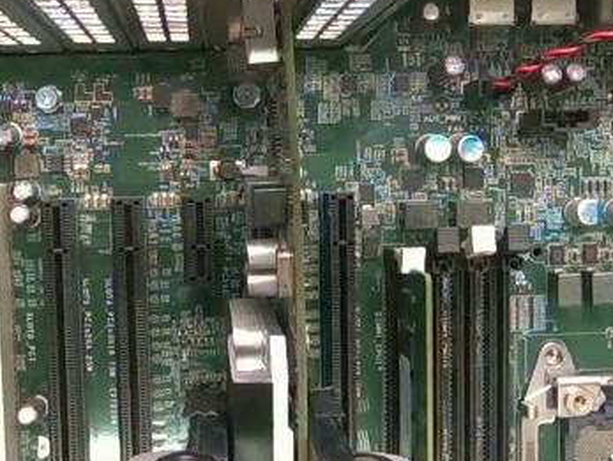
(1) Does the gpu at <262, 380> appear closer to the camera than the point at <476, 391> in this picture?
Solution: Yes
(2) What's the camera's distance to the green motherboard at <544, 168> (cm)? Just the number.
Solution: 22
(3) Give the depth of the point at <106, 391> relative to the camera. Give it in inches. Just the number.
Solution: 8
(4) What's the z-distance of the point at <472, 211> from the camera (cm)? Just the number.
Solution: 21
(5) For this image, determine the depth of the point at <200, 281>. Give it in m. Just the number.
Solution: 0.20
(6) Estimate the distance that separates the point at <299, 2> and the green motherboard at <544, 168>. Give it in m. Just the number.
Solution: 0.11
